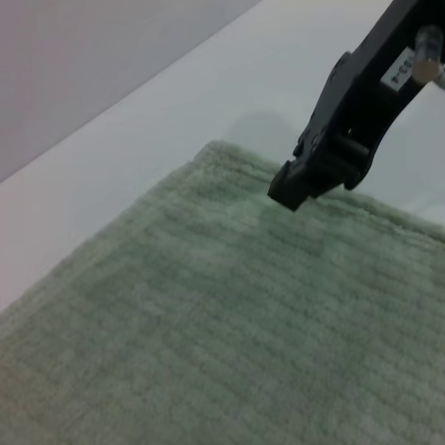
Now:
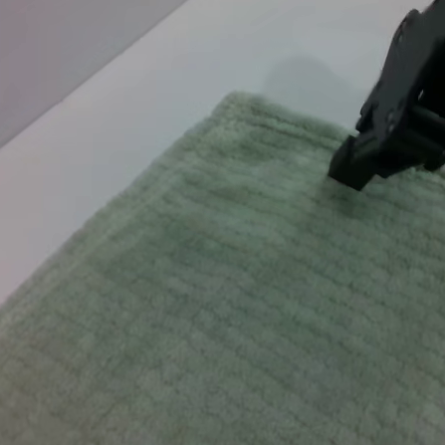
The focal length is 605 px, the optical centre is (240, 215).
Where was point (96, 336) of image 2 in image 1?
[75, 351]
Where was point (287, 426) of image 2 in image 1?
[240, 433]
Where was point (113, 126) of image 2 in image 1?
[105, 167]
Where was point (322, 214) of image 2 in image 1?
[285, 250]
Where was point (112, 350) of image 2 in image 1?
[89, 364]
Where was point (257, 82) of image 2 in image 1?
[236, 132]
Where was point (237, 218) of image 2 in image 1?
[209, 251]
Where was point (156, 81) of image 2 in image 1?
[146, 128]
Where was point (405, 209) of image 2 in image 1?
[358, 248]
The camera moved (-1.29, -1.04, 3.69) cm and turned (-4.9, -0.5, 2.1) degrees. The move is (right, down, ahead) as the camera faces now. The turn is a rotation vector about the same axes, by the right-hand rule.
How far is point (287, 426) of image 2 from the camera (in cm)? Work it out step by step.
In image 1: (240, 433)
Lens distortion: small
Without the rotation = (240, 433) rotated by (4.9, 0.5, -2.1) degrees = (252, 376)
Parallax in y = 376 − 426 = -50 px
Pixels from centre = 376 − 215 = 161 px
Depth = (focal length × move down − pixels from centre × move ahead) ÷ parallax = (605 × (-1.04) − 161 × 3.69) ÷ (-50) = (-629.2 − 594.09) ÷ (-50) = -1223.29 ÷ (-50) = 24.5 cm
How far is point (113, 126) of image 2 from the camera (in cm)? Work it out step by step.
In image 1: (105, 167)
Lens distortion: small
Without the rotation = (105, 167) rotated by (4.9, 0.5, -2.1) degrees = (107, 120)
Parallax in x = 107 − 113 = -6 px, too small to triangulate
Depth ≈ 38.2 cm
